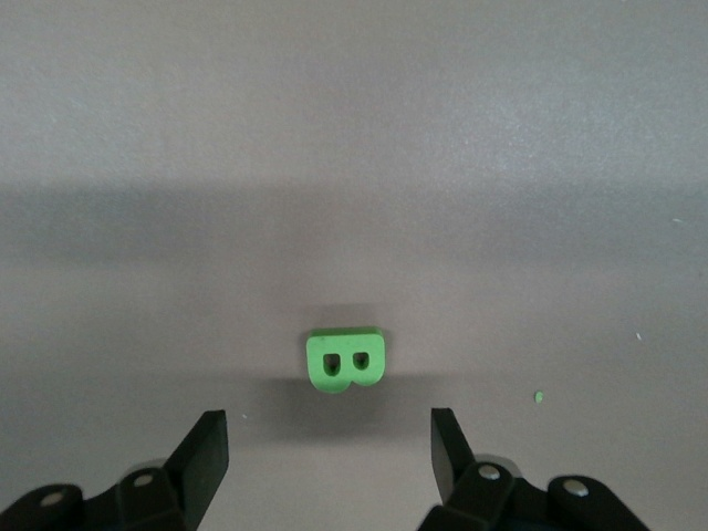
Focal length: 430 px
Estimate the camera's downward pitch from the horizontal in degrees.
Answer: Roughly 80 degrees
